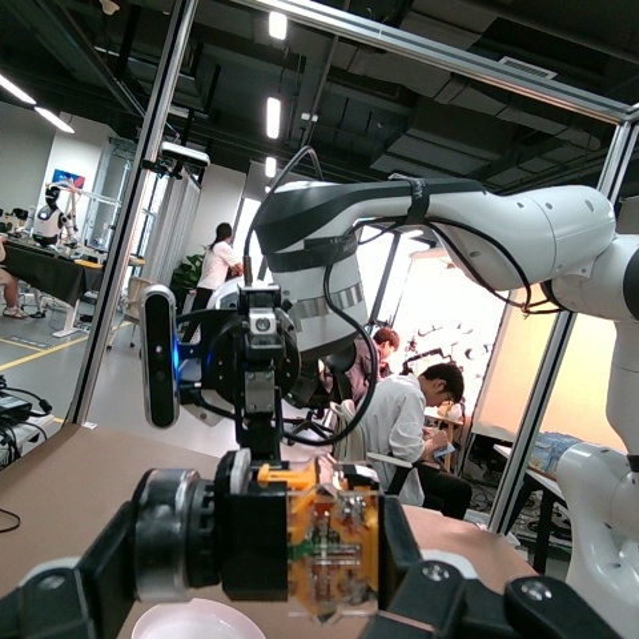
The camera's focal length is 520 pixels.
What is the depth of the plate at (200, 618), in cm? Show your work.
Physical size ≈ 15.1 cm
Opposite edges: (140, 618), (248, 618)
Apparent size = 248 - 140 = 108 px
Depth = focal length · physical size / apparent size = 520 · 15.1 / 108 = 72.7 cm
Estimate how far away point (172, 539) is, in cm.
14.1
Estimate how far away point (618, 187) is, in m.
1.33
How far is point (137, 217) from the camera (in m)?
1.34
